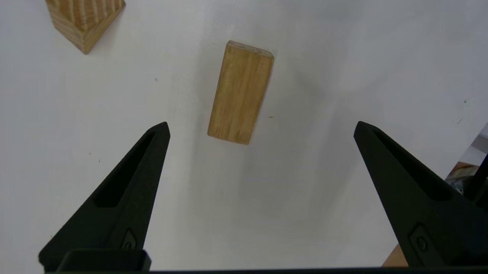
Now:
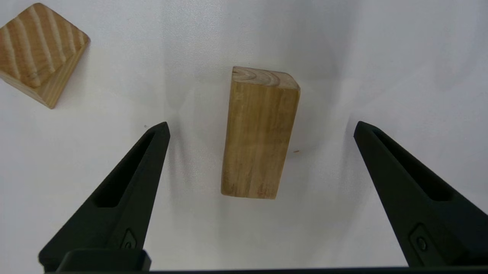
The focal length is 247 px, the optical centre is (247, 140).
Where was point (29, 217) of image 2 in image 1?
[46, 146]
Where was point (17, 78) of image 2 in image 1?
[72, 22]
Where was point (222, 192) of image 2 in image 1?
[208, 133]
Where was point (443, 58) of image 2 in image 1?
[385, 57]
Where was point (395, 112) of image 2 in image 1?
[348, 95]
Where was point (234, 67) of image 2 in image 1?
[230, 41]
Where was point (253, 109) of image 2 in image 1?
[238, 68]
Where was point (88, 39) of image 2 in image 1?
[124, 3]
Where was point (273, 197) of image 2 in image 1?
[247, 143]
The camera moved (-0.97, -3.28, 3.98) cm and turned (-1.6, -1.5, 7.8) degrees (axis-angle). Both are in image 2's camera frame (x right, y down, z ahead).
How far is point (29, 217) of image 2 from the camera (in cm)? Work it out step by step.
Same point in image 1: (46, 146)
Lens distortion: small
With the camera's turn undone = (46, 146) rotated by (1.6, 1.5, -7.8) degrees = (59, 165)
Parallax in y = 165 − 217 = -52 px
Pixels from centre = 165 − 140 = 25 px
Depth = (focal length × move down − pixels from centre × move ahead) / parallax = (247 × (-3.28) − 25 × 3.98) / (-52) = (-810.16 − 99.5) / (-52) = -909.66 / (-52) = 17.5 cm
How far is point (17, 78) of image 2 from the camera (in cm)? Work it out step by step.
Same point in image 1: (72, 22)
Lens distortion: small
With the camera's turn undone = (72, 22) rotated by (1.6, 1.5, -7.8) degrees = (65, 40)
Parallax in x = 65 − 17 = 48 px
Pixels from centre = 65 − 247 = -182 px
Depth = (focal length × move right − pixels from centre × move ahead) / parallax = (247 × (-0.97) − (-182) × 3.98) / 48 = (-239.59 − (-724.36)) / 48 = 484.77 / 48 = 10.1 cm
